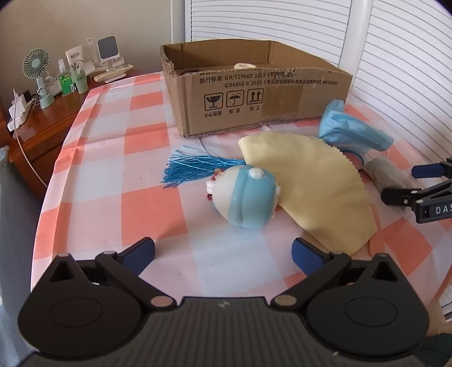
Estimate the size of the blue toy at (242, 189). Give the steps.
True size ≈ 4.2 cm
Edges: (231, 224), (250, 165)
Size in pixels = √((250 − 231)² + (224 − 165)²) = 62 px
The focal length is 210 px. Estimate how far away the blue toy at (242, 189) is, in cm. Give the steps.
Distance from the camera = focal length × true size / size in pixels = 210 × 4.2 / 62 = 14.2 cm
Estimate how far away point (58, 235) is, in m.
0.141
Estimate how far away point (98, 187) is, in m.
0.182
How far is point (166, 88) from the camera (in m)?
0.332
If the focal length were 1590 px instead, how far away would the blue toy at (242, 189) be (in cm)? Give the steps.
Distance from the camera = focal length × true size / size in pixels = 1590 × 4.2 / 62 = 107.7 cm
